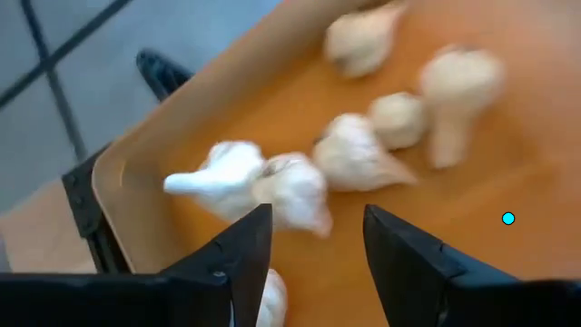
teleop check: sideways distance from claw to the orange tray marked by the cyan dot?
11.8 cm to the right
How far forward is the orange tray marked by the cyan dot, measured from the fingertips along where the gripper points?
5.7 cm
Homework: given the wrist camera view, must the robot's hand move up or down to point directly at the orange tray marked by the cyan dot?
down
